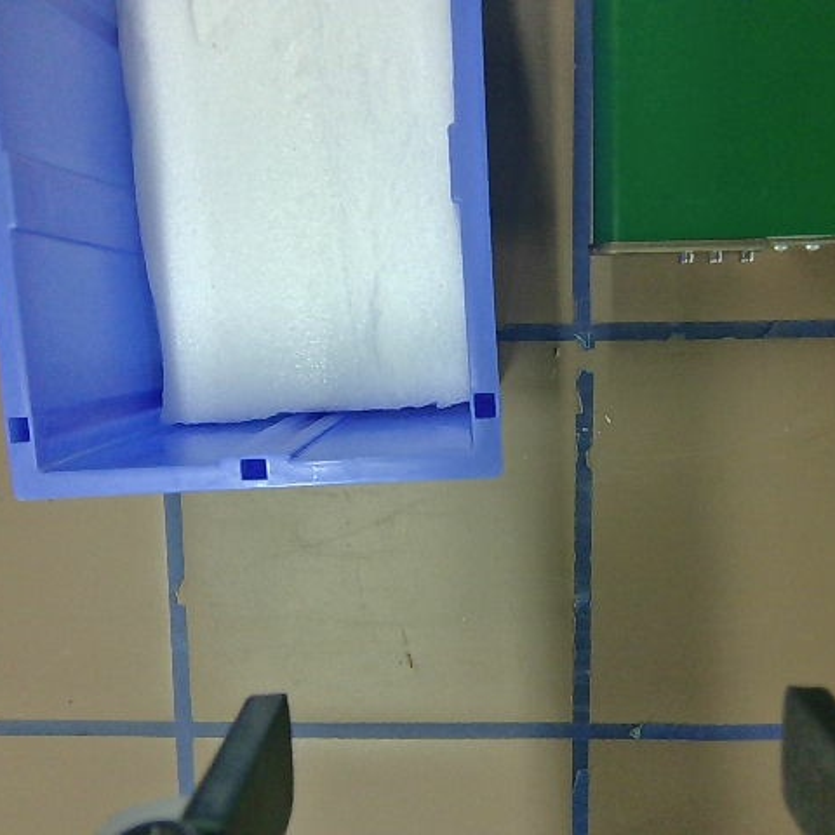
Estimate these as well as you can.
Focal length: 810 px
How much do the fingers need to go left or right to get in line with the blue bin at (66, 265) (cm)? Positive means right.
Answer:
-19
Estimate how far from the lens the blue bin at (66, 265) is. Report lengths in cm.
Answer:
35
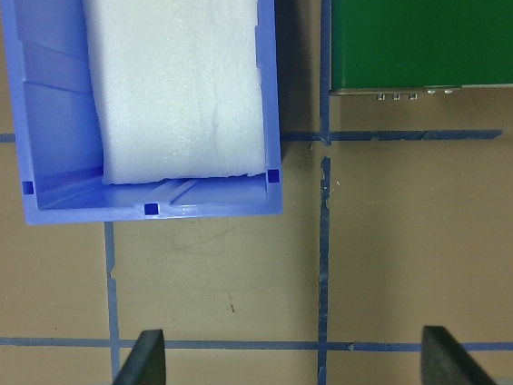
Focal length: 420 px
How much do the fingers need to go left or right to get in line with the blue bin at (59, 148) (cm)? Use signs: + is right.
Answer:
-18
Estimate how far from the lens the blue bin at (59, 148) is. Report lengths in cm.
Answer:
36
